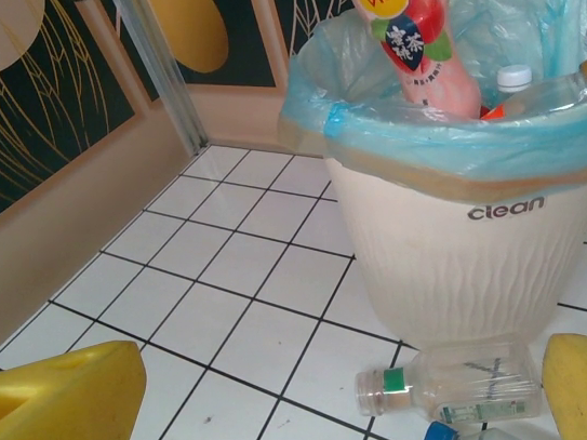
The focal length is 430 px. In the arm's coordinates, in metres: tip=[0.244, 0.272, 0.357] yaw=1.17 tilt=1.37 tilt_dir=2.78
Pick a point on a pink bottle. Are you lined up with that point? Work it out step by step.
Pink bottle: pixel (408, 27)
Where the gripper would land if it went straight down: below the picture
Gap right in the picture ≈ 0.051 m
Gap up in the picture ≈ 0.259 m
Picture right, in the arm's axes = (cos(yaw), sin(yaw)) = (cos(1.17), sin(1.17)) = (0.390, 0.921)
Picture up, in the arm's axes = (-sin(yaw), cos(yaw)) = (-0.921, 0.390)
Move = gap right × picture right + gap up × picture up = 0.051 × (0.390, 0.921) + 0.259 × (-0.921, 0.390) = (-0.219, 0.148) m
Goal = tip + move = (0.244, 0.272) + (-0.219, 0.148) = (0.025, 0.420) m
Distance to move = √((-0.219)² + 0.148²) = 0.264 m
Lined up (within 0.02 m)? 0.264 ≥ 0.02, so no
